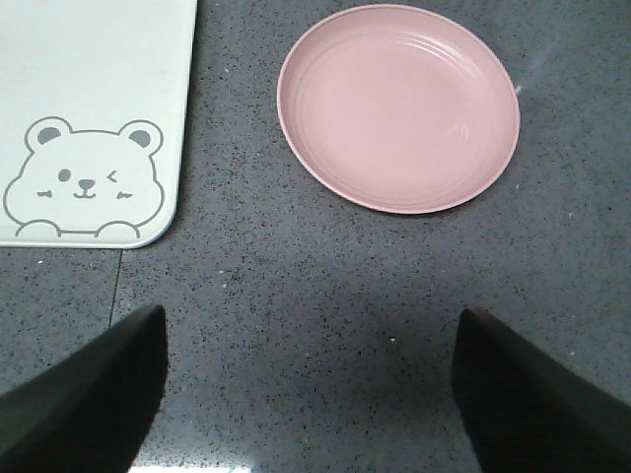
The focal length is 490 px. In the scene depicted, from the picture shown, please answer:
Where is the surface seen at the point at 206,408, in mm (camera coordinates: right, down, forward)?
(-73, 126, 333)

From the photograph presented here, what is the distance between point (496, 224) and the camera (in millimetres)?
399

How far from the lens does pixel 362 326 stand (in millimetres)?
360

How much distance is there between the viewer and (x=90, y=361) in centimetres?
8.8

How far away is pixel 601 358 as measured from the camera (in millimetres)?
365

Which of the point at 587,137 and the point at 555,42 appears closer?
the point at 587,137

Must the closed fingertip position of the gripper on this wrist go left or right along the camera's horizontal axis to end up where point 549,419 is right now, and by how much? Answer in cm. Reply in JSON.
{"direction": "right", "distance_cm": 3.7}

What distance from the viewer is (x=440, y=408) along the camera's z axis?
1.130 ft

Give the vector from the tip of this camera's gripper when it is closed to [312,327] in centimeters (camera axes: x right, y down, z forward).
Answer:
(-0.2, 4.7, 23.7)

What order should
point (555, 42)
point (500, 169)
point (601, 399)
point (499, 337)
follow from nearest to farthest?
point (601, 399)
point (499, 337)
point (500, 169)
point (555, 42)

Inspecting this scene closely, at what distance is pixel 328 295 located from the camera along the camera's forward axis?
367 mm

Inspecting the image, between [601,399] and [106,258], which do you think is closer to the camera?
[601,399]

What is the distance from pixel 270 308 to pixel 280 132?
0.493ft

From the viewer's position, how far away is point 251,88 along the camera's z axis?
428 mm

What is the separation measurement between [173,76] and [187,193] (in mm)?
109

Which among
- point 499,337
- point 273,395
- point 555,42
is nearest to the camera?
point 499,337

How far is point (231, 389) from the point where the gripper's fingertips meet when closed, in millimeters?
242

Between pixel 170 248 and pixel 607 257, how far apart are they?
345 millimetres

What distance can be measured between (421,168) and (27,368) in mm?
325

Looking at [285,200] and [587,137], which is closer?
[285,200]

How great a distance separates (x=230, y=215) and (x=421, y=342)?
0.174 metres

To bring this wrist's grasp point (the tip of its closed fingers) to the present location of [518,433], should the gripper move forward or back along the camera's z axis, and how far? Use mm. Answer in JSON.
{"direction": "back", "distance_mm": 31}

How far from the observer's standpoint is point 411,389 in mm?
348

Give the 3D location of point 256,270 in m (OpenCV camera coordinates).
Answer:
(-0.044, 0.036, 0.370)

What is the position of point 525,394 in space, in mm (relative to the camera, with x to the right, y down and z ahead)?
(37, 30, 86)

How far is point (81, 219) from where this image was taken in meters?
0.368

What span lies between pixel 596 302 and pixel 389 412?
0.184m
